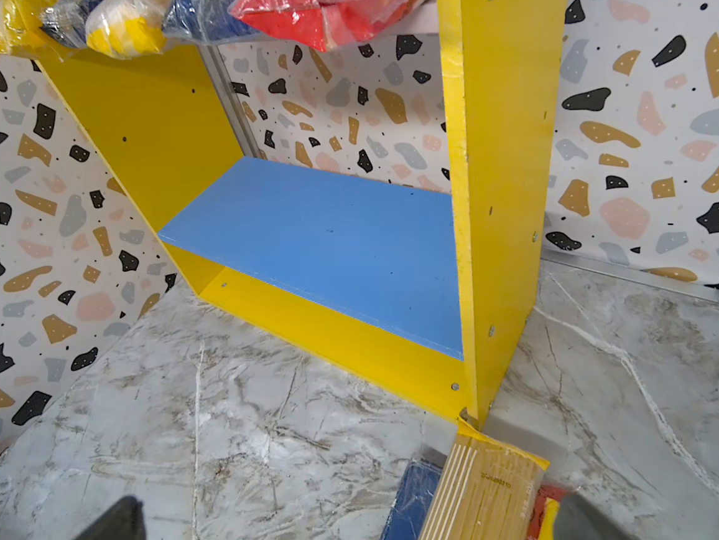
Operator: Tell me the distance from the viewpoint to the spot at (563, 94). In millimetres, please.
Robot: Close to 509 mm.
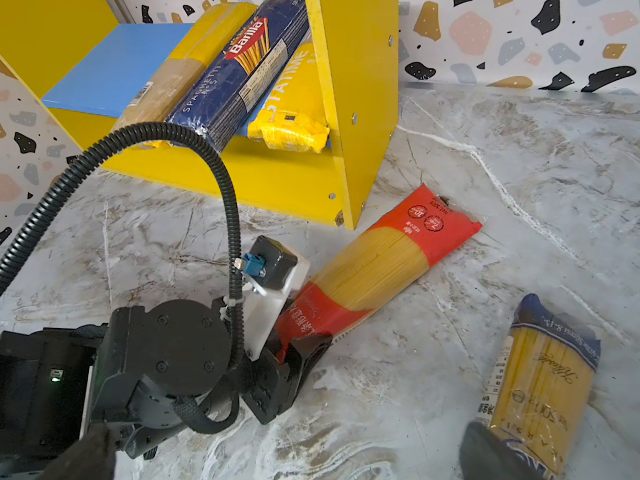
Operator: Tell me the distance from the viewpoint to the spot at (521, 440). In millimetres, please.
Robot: Close to 287 mm.
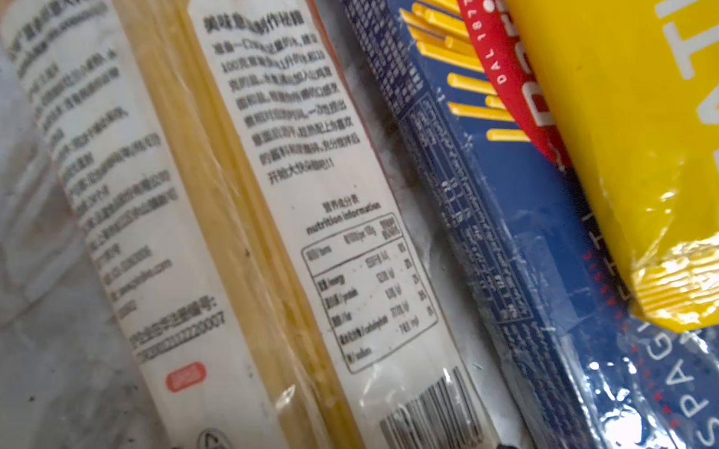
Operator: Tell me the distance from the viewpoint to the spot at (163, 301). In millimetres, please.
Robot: Close to 84 mm.
